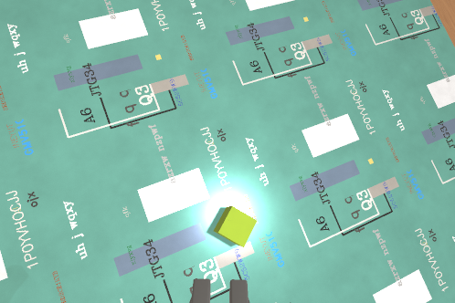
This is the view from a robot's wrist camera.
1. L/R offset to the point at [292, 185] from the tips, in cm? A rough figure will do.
Right 10 cm.
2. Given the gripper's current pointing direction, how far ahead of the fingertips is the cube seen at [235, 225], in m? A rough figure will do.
0.20 m.
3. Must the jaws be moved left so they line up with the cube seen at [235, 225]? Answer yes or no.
No.
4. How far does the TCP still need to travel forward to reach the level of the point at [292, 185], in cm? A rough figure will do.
27 cm.
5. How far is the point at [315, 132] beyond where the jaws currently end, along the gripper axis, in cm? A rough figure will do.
34 cm.
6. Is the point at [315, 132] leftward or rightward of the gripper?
Right.
